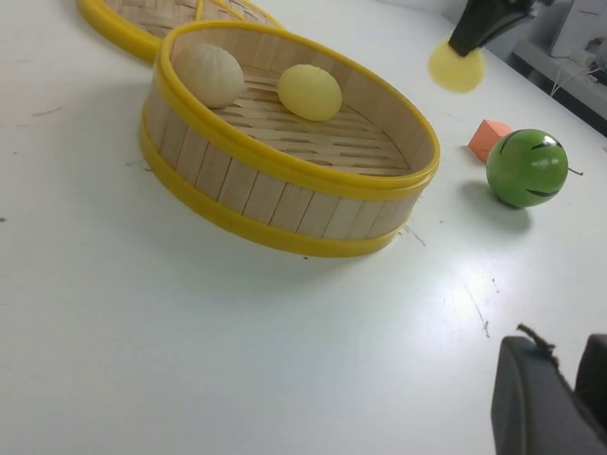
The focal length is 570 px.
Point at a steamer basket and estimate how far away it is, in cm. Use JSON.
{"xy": [308, 185], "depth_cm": 35.4}
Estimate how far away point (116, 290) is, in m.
0.302
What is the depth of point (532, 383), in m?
0.096
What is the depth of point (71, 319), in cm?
27.8
